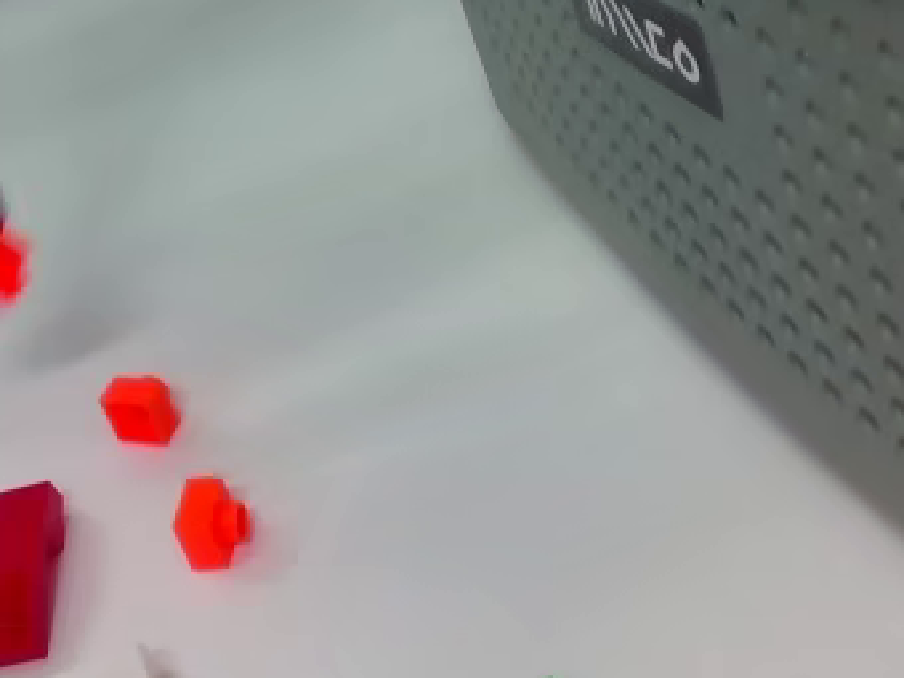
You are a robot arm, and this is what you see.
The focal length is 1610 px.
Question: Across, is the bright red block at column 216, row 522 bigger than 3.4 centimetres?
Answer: no

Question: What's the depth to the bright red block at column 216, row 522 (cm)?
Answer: approximately 37.7 centimetres

